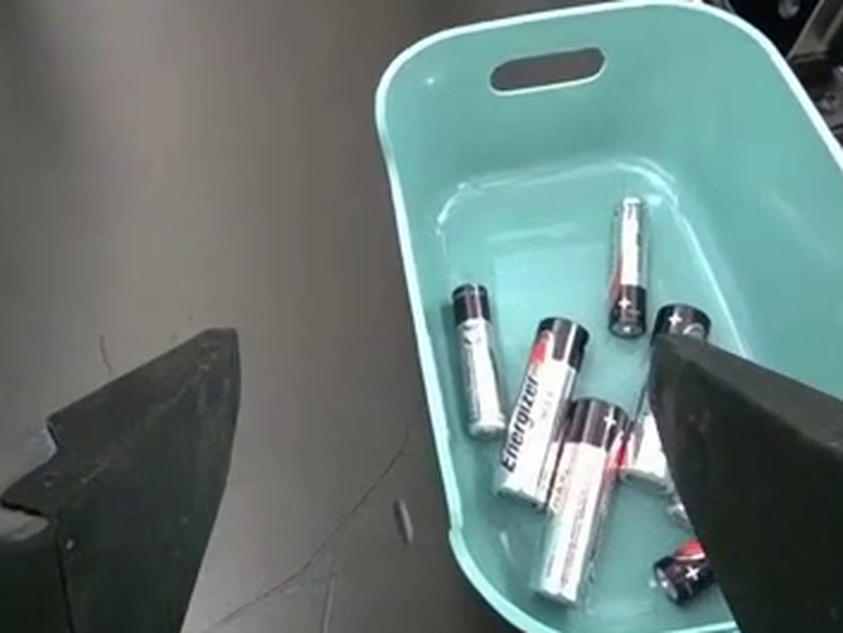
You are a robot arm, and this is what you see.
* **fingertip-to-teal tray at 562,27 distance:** 0.136 m
